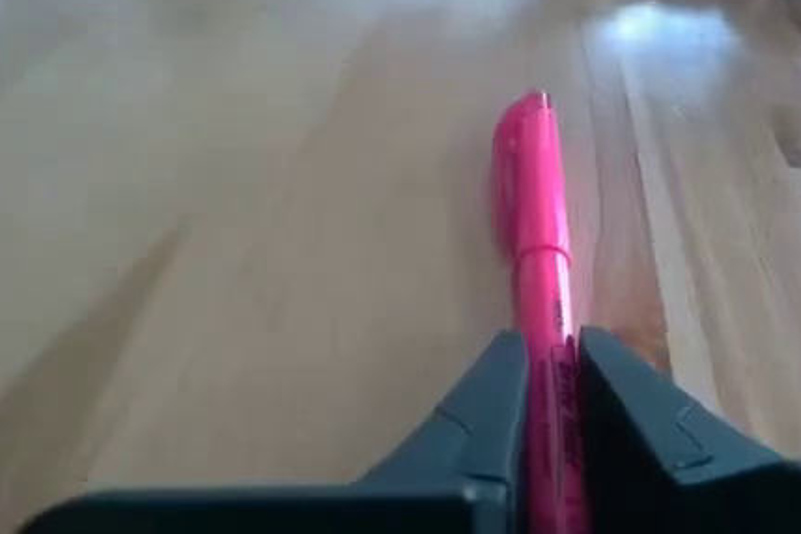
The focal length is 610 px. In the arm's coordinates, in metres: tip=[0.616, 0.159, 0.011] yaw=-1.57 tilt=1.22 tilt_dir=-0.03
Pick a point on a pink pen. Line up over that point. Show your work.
Pink pen: at (533, 195)
Spot straight below the gripper: (547, 355)
Offset right in the image ≈ -0.005 m
Offset up in the image ≈ 0.018 m
Image right, in the arm's axes = (cos(yaw), sin(yaw)) = (cos(-1.57), sin(-1.57)) = (0.001, -1.000)
Image up, in the arm's axes = (-sin(yaw), cos(yaw)) = (1.000, 0.001)
Move = offset right × image right + offset up × image up = -0.005 × (0.001, -1.000) + 0.018 × (1.000, 0.001) = (0.018, 0.005) m
New position = tip + move = (0.616, 0.159) + (0.018, 0.005) = (0.634, 0.164) m
Distance to move = √(0.018² + 0.005²) = 0.019 m
Lined up before moving (within 0.02 m)? 0.019 < 0.02, so yes
